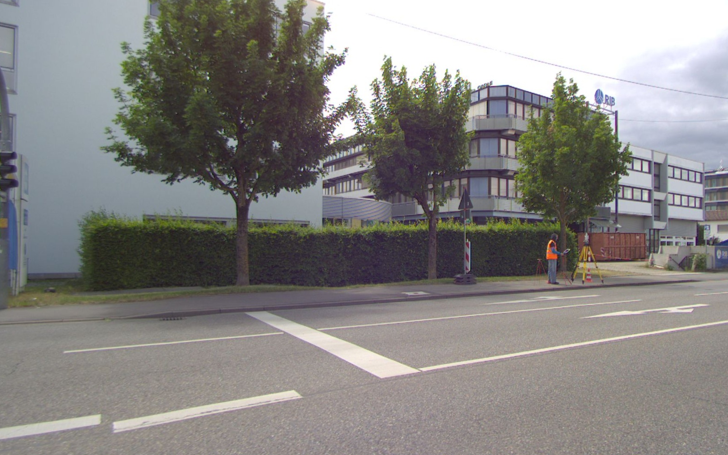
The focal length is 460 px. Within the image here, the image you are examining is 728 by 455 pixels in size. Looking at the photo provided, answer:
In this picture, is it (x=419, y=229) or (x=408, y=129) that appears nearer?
(x=408, y=129)

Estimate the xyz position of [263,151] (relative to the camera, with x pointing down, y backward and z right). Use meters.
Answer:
(-2.16, -13.72, -2.97)

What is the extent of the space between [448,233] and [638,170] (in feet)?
154

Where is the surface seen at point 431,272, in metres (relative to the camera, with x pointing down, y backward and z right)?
(1.64, -17.29, 2.58)

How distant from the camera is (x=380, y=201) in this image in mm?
31692

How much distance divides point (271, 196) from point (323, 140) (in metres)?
11.2

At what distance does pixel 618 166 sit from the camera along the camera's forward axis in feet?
64.1

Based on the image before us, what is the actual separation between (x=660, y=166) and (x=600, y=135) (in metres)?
49.6

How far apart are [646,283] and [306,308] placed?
41.4 feet

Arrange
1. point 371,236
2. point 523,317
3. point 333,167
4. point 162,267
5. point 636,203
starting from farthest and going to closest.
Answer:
1. point 333,167
2. point 636,203
3. point 371,236
4. point 162,267
5. point 523,317

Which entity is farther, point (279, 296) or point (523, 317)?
point (279, 296)

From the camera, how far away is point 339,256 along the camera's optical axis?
61.5 feet

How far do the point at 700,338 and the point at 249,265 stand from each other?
14786 mm

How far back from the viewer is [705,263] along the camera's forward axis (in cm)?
2553

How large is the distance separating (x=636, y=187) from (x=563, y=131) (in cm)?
4638

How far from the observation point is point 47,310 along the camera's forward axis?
9088mm

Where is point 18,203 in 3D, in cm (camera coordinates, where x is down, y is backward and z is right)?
(-65, -1351, -992)

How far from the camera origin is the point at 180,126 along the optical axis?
1328 centimetres

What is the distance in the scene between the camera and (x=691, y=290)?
13.2 m

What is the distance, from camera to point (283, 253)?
18.2 metres

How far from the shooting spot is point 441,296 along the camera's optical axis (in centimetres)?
1187

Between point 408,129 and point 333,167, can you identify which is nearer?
point 408,129

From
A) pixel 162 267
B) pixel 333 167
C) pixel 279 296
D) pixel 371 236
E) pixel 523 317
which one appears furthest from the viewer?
pixel 333 167
